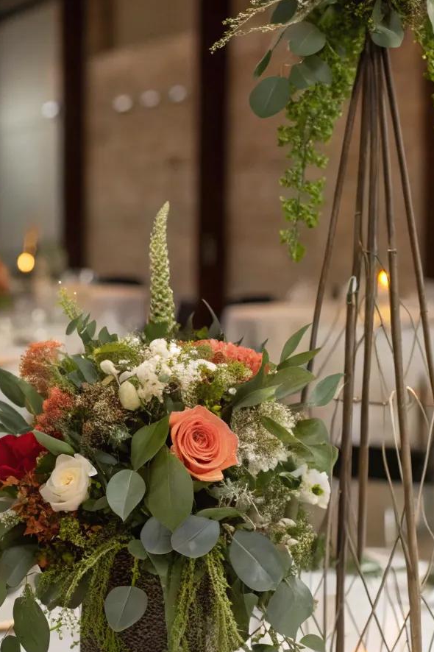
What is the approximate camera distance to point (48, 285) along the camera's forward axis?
7.82m

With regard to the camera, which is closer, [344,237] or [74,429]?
[74,429]

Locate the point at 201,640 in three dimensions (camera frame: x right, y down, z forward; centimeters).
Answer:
(-1, 31, 132)

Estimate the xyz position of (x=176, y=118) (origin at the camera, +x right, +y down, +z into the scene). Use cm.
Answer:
(-40, -205, 1326)

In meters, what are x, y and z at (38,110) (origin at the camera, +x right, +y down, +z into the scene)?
(-2.31, -2.80, 17.32)

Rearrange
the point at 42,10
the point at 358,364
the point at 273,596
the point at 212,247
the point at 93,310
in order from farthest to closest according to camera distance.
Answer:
the point at 42,10 > the point at 212,247 > the point at 93,310 > the point at 358,364 > the point at 273,596

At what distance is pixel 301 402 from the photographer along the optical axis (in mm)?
1406

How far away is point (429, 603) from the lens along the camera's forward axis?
2007 mm

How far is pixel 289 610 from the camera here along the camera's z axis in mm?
1267

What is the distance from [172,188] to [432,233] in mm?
4537

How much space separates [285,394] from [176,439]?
6.5 inches

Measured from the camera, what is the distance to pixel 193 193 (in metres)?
12.9

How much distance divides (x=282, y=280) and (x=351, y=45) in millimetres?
10297

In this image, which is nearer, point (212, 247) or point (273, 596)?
point (273, 596)

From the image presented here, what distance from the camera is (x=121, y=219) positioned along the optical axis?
14683 mm

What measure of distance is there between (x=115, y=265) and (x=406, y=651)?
43.8 feet

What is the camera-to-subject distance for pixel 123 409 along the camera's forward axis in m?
1.30

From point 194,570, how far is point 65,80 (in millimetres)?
14568

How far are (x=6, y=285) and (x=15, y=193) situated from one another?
12971mm

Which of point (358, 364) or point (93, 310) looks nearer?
point (358, 364)

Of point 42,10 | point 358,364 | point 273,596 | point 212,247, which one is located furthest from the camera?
point 42,10

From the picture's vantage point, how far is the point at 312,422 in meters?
1.35

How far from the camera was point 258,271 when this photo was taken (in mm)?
12073
